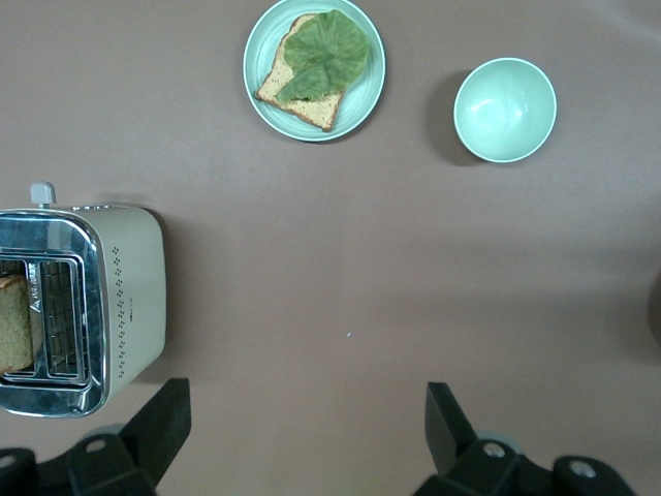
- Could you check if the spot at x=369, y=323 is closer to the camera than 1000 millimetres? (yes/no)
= Yes
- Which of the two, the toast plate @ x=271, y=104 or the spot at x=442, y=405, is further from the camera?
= toast plate @ x=271, y=104
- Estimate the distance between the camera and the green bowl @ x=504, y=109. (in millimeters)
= 565
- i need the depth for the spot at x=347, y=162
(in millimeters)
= 594
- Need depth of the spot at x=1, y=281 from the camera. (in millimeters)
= 453
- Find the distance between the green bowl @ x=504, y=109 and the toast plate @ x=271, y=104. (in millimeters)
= 331
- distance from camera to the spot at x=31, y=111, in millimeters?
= 595
